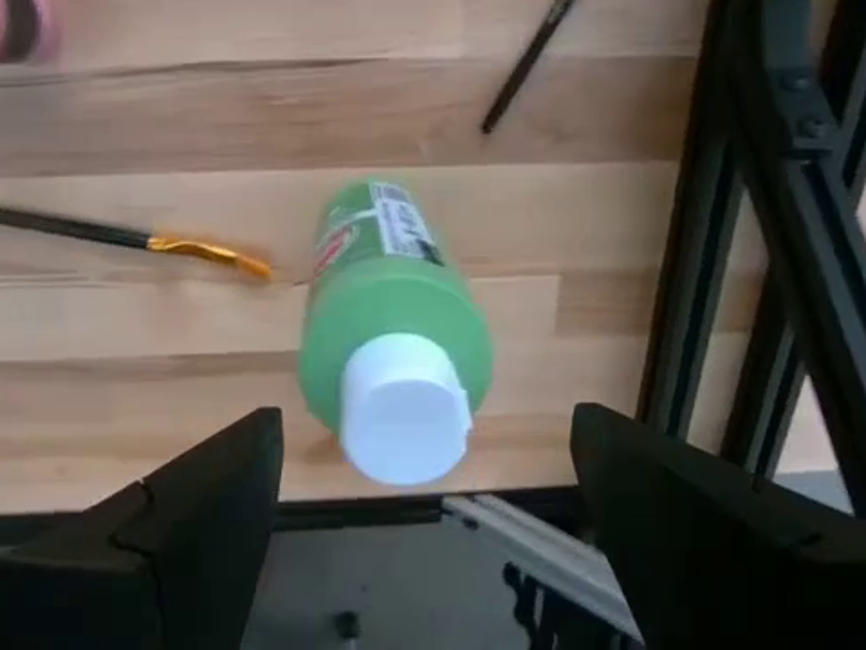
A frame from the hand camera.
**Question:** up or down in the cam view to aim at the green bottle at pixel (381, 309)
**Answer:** It's up.

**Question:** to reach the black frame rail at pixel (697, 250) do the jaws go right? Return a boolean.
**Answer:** True

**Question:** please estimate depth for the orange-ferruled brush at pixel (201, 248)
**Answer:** The camera is 0.26 m from the orange-ferruled brush at pixel (201, 248).

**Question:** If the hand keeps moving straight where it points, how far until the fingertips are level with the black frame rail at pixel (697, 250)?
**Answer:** 0.15 m in the pointing direction.

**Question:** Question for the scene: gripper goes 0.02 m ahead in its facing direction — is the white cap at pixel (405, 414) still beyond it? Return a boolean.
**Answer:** False

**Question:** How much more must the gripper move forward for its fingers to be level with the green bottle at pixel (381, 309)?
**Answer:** Around 0.03 m to go.

